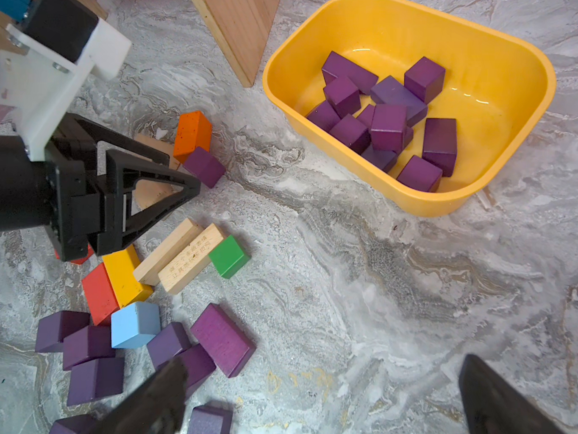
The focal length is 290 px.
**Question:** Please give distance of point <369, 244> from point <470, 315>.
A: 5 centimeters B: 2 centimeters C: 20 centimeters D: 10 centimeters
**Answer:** D

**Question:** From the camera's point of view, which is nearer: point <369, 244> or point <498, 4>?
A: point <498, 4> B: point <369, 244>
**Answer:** B

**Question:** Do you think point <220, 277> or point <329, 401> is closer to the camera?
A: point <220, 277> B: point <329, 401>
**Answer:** B

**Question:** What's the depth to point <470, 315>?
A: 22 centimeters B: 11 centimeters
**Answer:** A

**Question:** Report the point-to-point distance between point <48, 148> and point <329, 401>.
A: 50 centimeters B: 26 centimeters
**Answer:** B

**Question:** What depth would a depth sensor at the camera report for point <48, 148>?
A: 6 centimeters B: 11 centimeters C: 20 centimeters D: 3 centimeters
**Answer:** C

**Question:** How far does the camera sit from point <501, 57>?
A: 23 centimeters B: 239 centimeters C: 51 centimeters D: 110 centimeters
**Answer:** A

